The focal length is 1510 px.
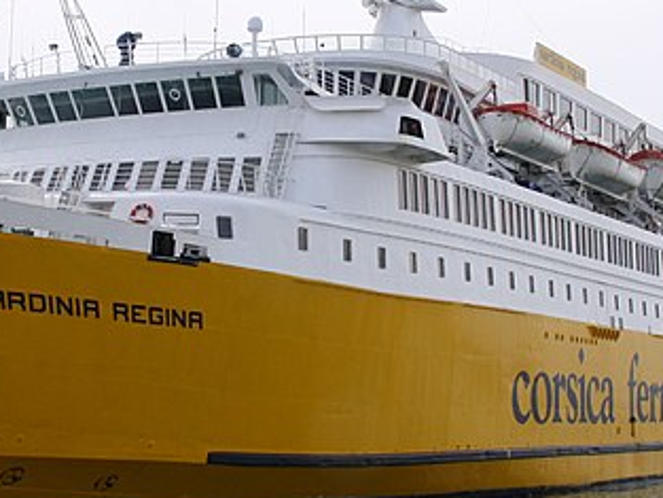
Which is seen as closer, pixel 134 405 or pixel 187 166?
pixel 134 405

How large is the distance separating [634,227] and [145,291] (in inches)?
717

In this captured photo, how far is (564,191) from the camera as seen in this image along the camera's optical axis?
3093 cm

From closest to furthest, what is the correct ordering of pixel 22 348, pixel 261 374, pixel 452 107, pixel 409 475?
1. pixel 22 348
2. pixel 261 374
3. pixel 409 475
4. pixel 452 107

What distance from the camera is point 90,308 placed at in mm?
16808

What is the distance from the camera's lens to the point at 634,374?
105ft

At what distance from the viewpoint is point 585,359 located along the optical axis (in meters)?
29.5

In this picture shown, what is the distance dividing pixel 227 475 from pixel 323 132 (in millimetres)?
5312

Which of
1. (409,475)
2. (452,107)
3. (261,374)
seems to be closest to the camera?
(261,374)

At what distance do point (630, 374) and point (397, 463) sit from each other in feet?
35.7

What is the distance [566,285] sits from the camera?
94.9ft

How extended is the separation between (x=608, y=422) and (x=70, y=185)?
13504 mm

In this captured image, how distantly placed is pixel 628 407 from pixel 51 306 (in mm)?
17857

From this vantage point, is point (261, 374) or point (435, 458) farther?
point (435, 458)

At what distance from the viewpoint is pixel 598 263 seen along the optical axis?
30.7 metres

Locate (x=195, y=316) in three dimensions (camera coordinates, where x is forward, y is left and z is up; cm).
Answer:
(1810, 162, -81)

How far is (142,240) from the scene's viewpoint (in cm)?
1754

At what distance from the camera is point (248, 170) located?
21.4 metres

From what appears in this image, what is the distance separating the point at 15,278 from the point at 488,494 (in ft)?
37.8

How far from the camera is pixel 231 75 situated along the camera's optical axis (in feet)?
71.0

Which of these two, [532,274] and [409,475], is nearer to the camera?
[409,475]

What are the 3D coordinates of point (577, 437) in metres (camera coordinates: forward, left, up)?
(28.76, -4.46, -3.45)

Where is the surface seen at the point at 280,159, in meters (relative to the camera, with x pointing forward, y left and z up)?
(21.41, 0.72, 1.25)
